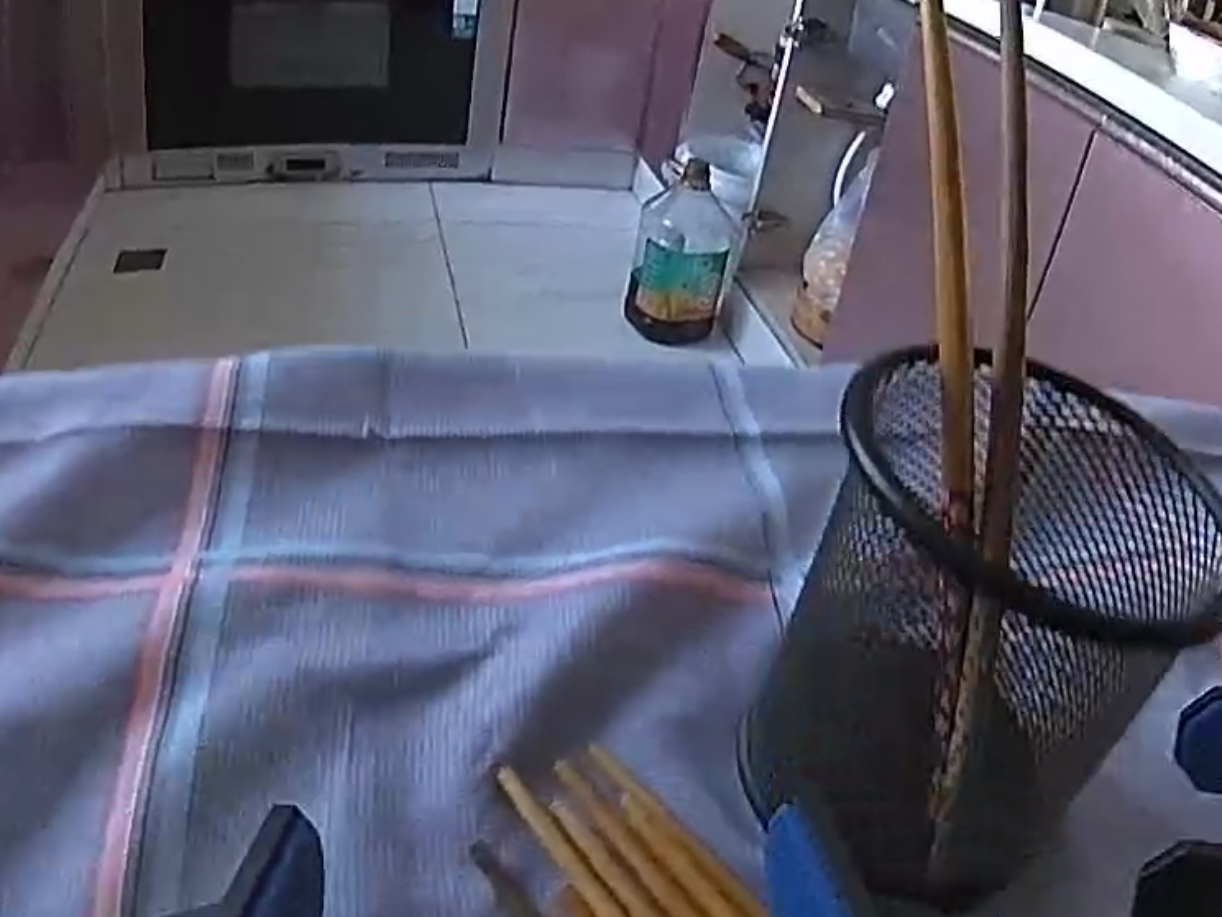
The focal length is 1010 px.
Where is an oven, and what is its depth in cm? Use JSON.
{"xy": [322, 13], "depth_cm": 195.0}
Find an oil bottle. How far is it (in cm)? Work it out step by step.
Pixel: (675, 268)
Endpoints: (636, 238), (731, 264)
Apparent size = sqrt((731 - 636)**2 + (264 - 238)**2) = 98 px
Real size ~ 17.7 cm
Depth = focal length * real size / apparent size = 1010 * 17.7 / 98 = 182.4 cm
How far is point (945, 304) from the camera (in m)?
0.195
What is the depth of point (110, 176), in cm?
208.4
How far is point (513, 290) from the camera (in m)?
1.917
